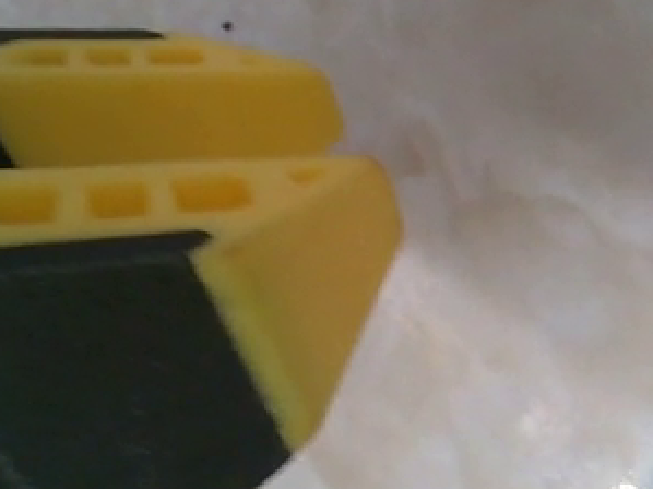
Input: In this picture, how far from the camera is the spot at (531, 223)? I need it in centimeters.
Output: ~17 cm.
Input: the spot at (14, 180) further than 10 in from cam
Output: No.
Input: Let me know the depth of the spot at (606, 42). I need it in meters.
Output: ~0.16 m.
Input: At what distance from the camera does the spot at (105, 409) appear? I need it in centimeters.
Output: ~11 cm.
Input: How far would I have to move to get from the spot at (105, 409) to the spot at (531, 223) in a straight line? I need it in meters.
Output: ~0.10 m.
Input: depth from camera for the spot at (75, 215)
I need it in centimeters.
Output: ~11 cm.
